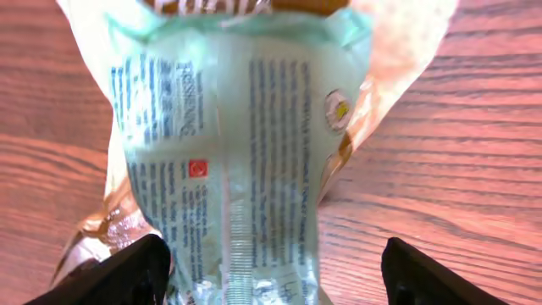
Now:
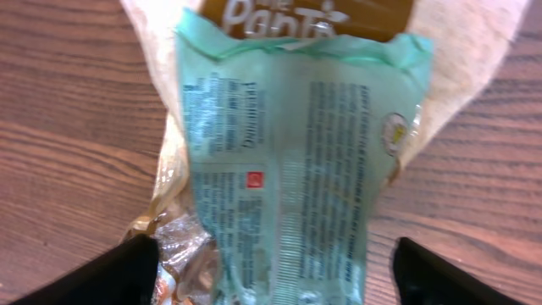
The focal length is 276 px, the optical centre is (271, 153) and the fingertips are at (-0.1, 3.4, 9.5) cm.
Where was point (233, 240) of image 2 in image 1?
[178, 234]
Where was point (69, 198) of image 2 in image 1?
[18, 201]
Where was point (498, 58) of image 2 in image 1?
[440, 35]
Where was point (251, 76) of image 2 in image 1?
[184, 57]
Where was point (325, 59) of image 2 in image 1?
[262, 36]
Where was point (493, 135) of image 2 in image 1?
[441, 112]
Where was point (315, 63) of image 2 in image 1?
[252, 40]
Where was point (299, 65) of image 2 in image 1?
[235, 44]
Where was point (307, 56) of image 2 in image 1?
[243, 33]
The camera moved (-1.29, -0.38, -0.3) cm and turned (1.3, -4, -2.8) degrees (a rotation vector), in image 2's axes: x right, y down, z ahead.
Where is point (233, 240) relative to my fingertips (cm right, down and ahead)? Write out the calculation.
Match in image 1: (178, 234)
Lens distortion: small
Corrected for the turn = (178, 234) rotated by (-1.3, 4, 2.8) degrees = (195, 235)
Shift in x = 195 - 233 = -38 px
Pixels from centre = 195 - 271 = -76 px
Depth = (focal length * move right - pixels from centre * move ahead) / shift = (276 * (-1.29) - (-76) * (-0.3)) / (-38) = (-356.04 - 22.8) / (-38) = -378.84 / (-38) = 10.0 cm
Right of the camera = (x - centre x) * depth / focal length = (233 - 271) * 10.0 / 276 = -1.4 cm
Down from the camera = (y - centre y) * depth / focal length = (240 - 153) * 10.0 / 276 = 3.2 cm
From the fingertips = (right, down, depth) - fingertips = (-1.4, 3.2, 10.0) - (-0.1, 3.4, 9.5) = (-1.3, -0.2, 0.5) cm
If I closed now, would that point be between the fingertips? yes
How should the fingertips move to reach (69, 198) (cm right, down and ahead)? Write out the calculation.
Match in image 1: (18, 201)
Lens distortion: small, but the parallax is too slight for a reliable depth
Depth: about 19.3 cm
Right of the camera: about -14.3 cm
Down from the camera: about 3.2 cm
From the fingertips = (right, down, depth) - fingertips = (-14.3, 3.2, 19.3) - (-0.1, 3.4, 9.5) = (-14.2, -0.2, 9.8) cm
If I closed now, would that point be between the fingertips? no
